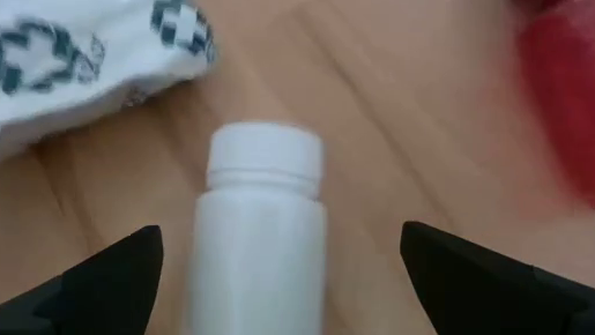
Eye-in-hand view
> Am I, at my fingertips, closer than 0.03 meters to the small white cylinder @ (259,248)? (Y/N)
Y
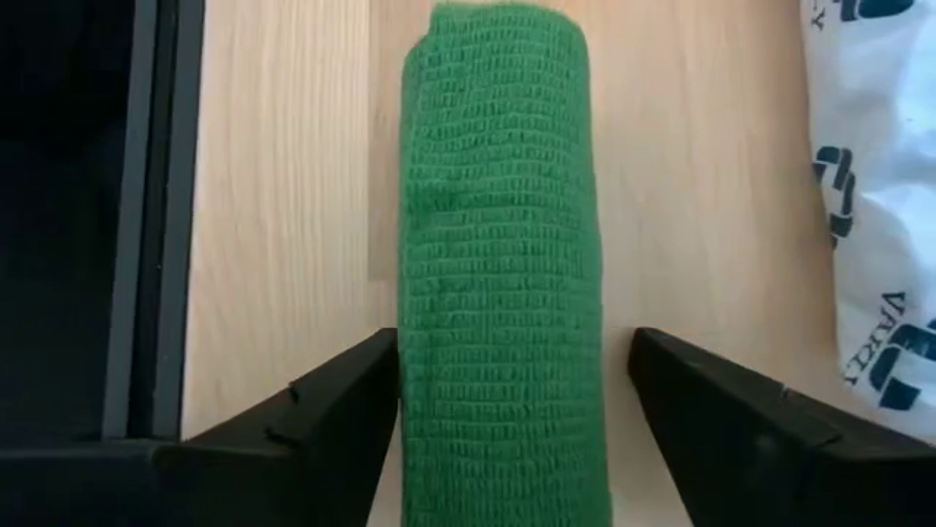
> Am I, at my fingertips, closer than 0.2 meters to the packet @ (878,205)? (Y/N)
Y
